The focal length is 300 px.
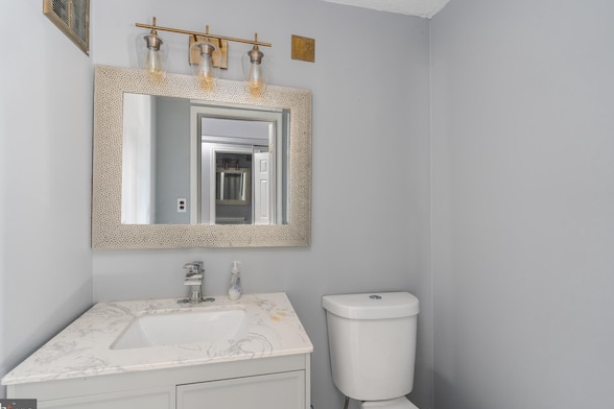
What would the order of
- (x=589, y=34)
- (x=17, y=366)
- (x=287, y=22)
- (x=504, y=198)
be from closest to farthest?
(x=17, y=366), (x=589, y=34), (x=504, y=198), (x=287, y=22)

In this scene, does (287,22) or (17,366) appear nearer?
(17,366)

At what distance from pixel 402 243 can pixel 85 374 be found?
1.38 meters

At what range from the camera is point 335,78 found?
1.52m

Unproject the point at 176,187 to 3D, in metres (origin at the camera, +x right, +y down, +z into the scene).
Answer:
(-0.58, -0.08, 1.32)

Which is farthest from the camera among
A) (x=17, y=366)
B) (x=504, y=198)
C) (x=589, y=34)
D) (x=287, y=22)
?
(x=287, y=22)

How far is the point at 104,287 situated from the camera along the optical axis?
1256 mm

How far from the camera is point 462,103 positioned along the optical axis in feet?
4.70

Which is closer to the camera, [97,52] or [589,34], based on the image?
[589,34]

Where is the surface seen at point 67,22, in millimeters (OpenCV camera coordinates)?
(-850, -647, 1040)

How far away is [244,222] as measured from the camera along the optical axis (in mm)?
1397

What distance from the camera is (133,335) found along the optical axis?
1.09 metres

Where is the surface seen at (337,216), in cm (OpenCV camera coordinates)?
(15, 6, 152)

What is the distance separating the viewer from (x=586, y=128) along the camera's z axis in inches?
37.0

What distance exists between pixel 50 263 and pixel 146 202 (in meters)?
0.40

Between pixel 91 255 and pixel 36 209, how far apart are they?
0.39 metres

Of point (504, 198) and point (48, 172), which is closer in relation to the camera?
point (48, 172)

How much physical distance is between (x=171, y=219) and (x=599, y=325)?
1523mm

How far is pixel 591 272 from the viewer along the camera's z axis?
93 centimetres

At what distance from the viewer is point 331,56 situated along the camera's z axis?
1514 millimetres

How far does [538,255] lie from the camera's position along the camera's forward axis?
1083 millimetres

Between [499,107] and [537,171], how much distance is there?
0.31 m

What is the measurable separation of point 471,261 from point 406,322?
0.40 metres
